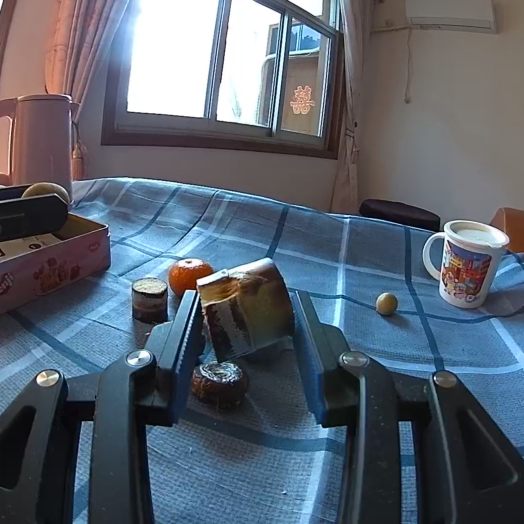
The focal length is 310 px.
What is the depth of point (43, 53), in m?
0.923
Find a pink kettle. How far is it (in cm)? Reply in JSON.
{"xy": [31, 147], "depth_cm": 46.3}
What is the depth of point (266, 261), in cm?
11.4
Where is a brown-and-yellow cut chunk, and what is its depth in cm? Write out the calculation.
Location: (248, 313)
Edges: (205, 321), (288, 295)
Apparent size = √((288 − 205)² + (321 − 295)²) = 87 px
Actual size ≈ 3.0 cm
Distance from the camera = focal length × actual size / apparent size = 310 × 3.0 / 87 = 10.7 cm
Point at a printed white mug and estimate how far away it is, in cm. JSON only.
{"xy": [467, 268], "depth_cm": 30.6}
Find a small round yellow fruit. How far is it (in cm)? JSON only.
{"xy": [386, 304], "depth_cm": 30.2}
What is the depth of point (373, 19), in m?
2.222
